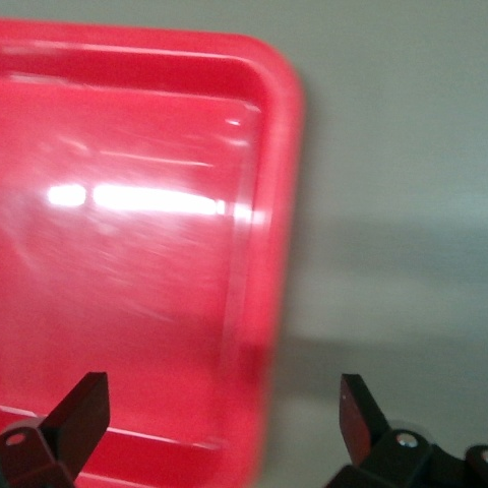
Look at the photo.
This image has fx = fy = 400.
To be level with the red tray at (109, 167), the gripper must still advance 9 cm.
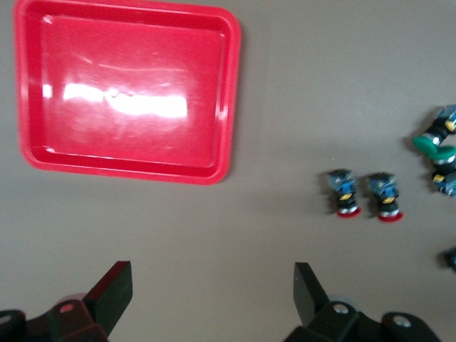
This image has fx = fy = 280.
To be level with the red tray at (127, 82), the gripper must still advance 29 cm.
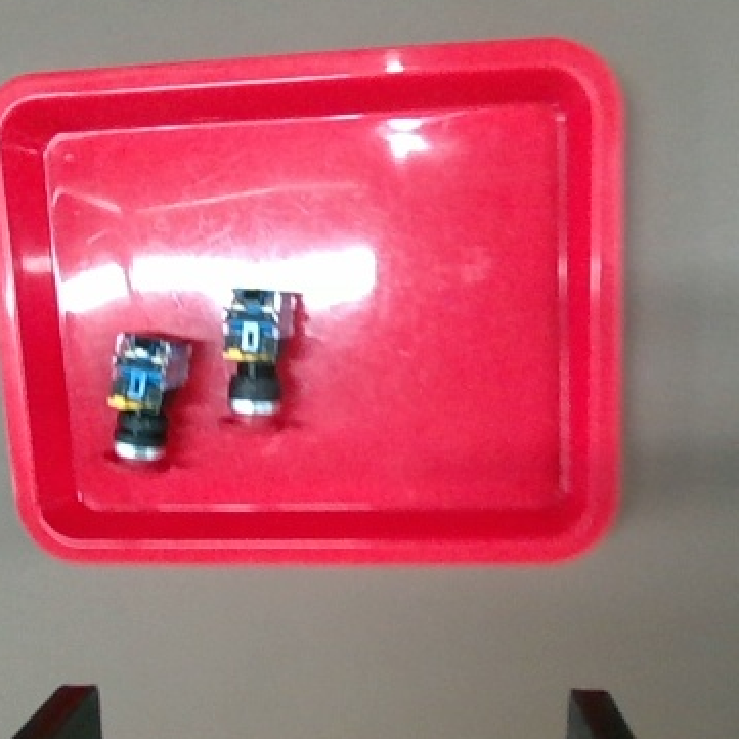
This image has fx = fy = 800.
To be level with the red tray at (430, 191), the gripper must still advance 28 cm.
